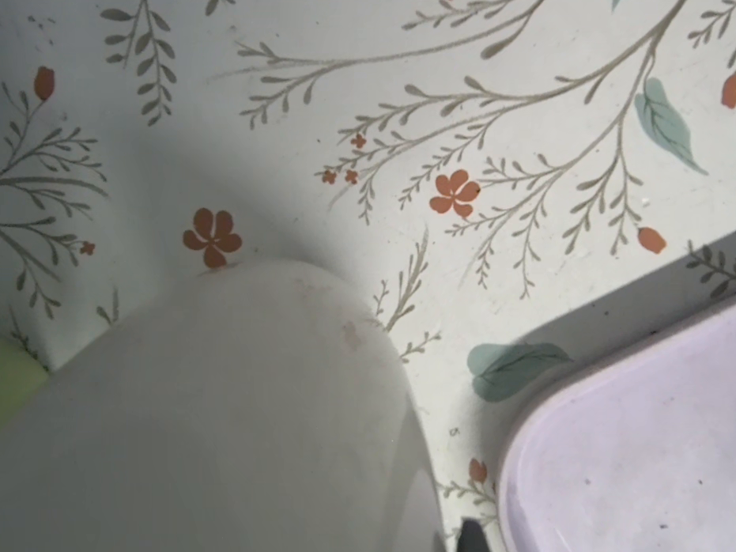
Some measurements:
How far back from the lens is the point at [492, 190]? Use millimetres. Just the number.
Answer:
161
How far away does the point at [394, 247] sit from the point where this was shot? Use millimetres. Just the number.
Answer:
165
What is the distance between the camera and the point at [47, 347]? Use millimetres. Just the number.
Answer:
175
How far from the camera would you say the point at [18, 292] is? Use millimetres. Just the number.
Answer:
173
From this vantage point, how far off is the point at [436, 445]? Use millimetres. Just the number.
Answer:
170
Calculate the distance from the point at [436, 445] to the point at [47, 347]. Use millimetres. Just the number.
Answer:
122
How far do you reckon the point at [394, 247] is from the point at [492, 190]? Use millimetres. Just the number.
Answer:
34
